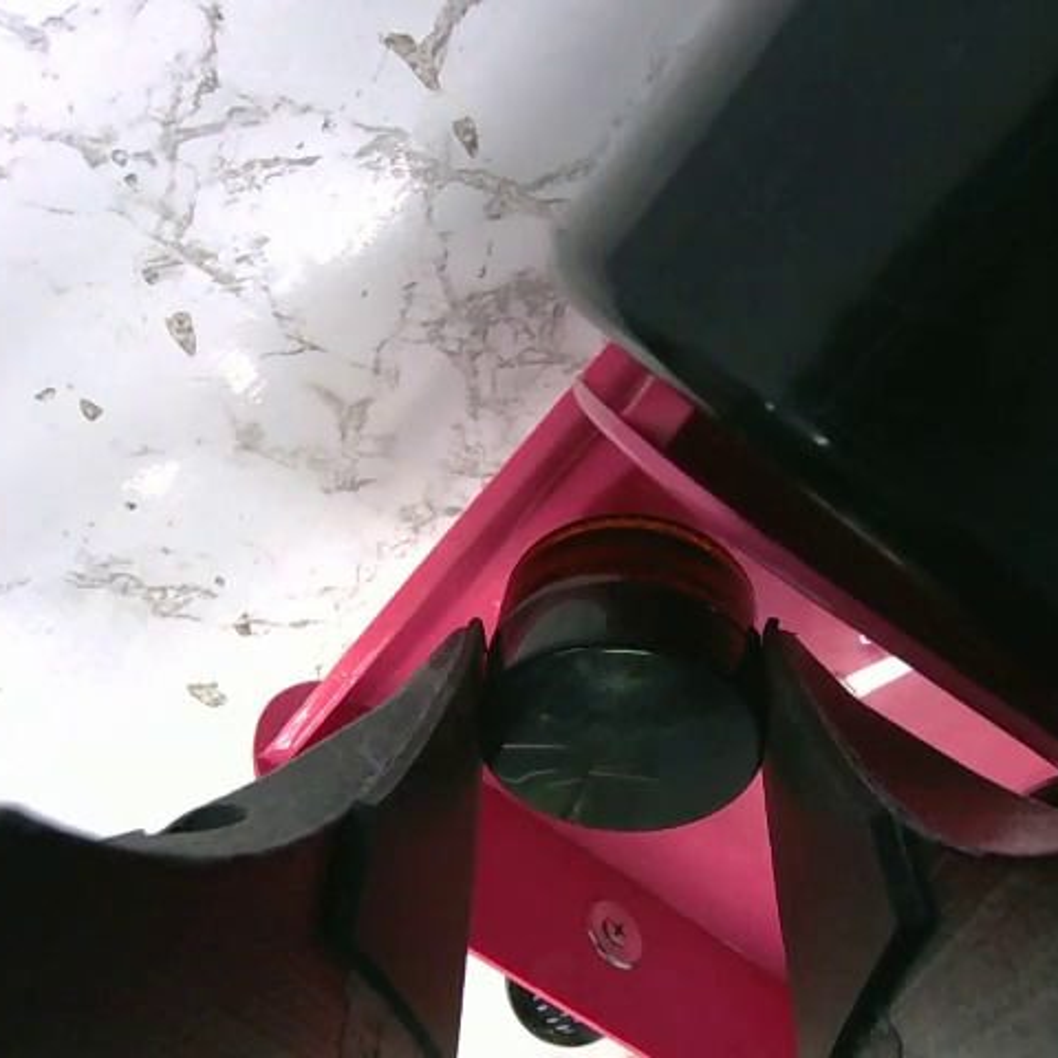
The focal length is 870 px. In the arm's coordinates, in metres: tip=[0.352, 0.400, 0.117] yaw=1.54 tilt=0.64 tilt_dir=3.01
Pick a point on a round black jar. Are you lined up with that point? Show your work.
Round black jar: at (624, 702)
Spot straight below the gripper: (626, 651)
Gap right in the picture: about -0.001 m
Gap up in the picture: about 0.000 m
Picture right, in the arm's axes = (cos(yaw), sin(yaw)) = (cos(1.54), sin(1.54)) = (0.031, 1.000)
Picture up, in the arm's axes = (-sin(yaw), cos(yaw)) = (-1.000, 0.031)
Move = gap right * picture right + gap up * picture up = -0.001 * (0.031, 1.000) + 0.000 * (-1.000, 0.031) = (0.000, -0.001) m
Target = tip + move = (0.352, 0.400) + (0.000, -0.001) = (0.352, 0.399) m
Distance to move = sqrt(0.000^2 + (-0.001)^2) = 0.001 m
Lined up (within 0.02 m)? 0.001 < 0.02, so yes
